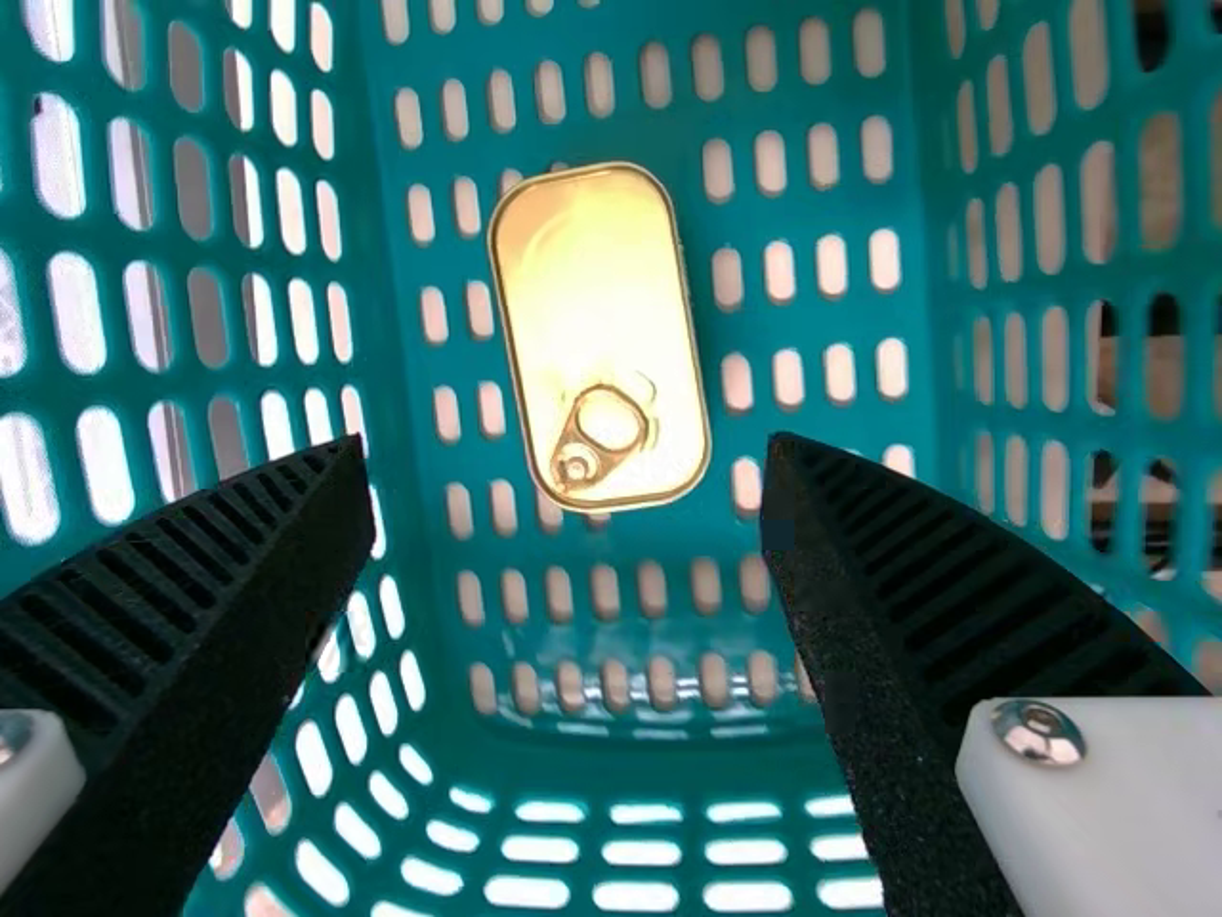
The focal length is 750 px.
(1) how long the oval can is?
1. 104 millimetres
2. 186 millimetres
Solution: 1
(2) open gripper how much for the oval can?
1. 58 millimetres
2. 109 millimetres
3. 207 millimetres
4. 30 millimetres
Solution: 1
